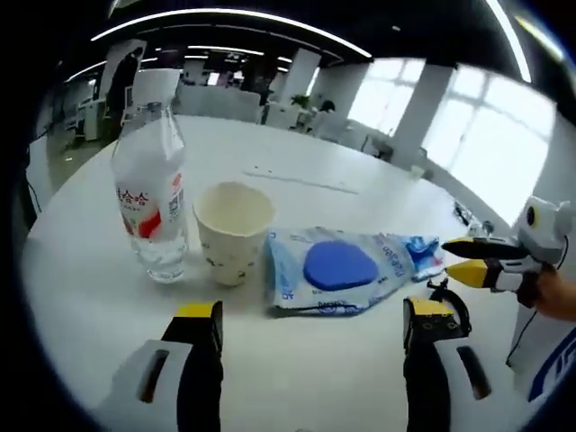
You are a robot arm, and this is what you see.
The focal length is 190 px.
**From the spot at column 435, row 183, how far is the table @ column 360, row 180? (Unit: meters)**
2.24 meters.

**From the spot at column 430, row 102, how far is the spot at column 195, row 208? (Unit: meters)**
3.29 meters.

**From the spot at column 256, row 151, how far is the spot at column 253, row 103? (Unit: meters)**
0.61 meters.

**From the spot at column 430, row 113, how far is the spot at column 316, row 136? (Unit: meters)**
1.85 meters.

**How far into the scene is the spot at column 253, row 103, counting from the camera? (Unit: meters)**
0.88 meters.

